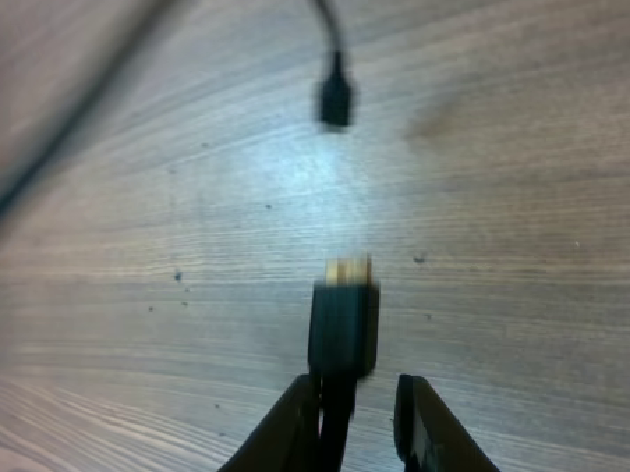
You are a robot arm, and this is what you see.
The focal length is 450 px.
The distance separating the surface at (x=172, y=283) and the surface at (x=131, y=379) is roughly one hundred twelve millimetres.
Of the surface at (x=257, y=68) and the surface at (x=172, y=283), the one with the larger depth is the surface at (x=172, y=283).
Going straight from the surface at (x=89, y=318) to the surface at (x=166, y=188) covers one hundred seventy-eight millimetres.
